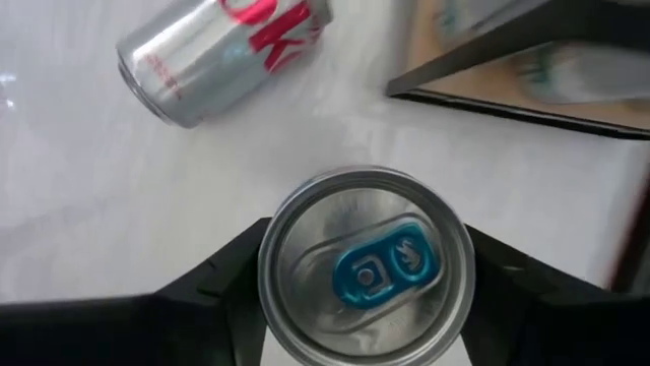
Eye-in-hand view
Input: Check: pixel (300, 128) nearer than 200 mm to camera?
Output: no
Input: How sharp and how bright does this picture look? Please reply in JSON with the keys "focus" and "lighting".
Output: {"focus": "somewhat soft and blurry", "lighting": "fairly bright on the pale surface"}
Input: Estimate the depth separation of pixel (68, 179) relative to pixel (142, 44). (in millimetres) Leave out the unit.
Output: 67
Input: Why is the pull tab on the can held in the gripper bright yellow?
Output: It's blue, not yellow.
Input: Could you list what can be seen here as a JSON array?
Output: ["can held upright in the gripper, seen from above", "silver can with red lettering lying on its side", "black gripper fingers", "pale surface", "dark-edged brown box or tray with blurry items in it"]
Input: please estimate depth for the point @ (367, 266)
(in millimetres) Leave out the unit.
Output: 77
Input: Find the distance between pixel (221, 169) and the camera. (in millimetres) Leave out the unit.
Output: 248
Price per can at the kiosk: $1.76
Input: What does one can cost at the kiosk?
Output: One can costs $1.76 at the kiosk.
